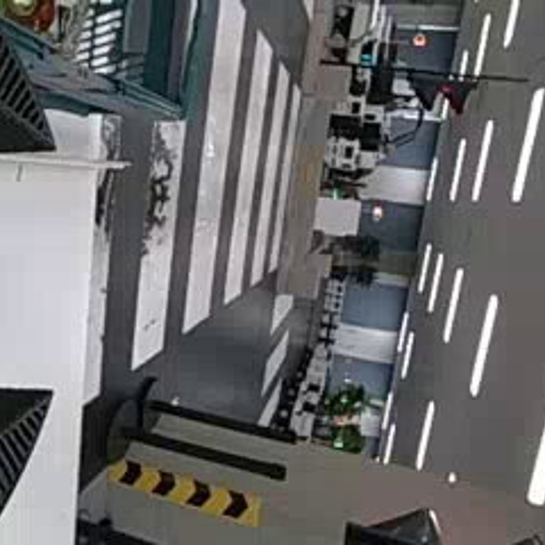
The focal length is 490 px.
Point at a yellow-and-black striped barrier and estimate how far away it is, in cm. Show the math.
Position in the image: (225, 505)
Opposite edges: (110, 468), (260, 514)
Size in pixels = √((260 − 110)² + (514 − 468)²) = 157 px
True size ≈ 80.1 cm
Depth = focal length × true size / size in pixels = 490 × 80.1 / 157 = 250.0 cm
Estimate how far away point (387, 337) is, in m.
13.272
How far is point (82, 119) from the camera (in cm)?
54.0
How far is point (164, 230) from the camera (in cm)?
273.4
